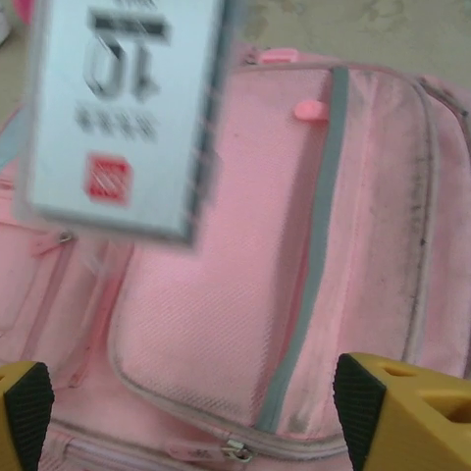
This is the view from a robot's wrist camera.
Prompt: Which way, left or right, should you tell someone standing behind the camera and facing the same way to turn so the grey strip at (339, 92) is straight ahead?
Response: right

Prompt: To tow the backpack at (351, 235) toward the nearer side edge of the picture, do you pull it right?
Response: yes

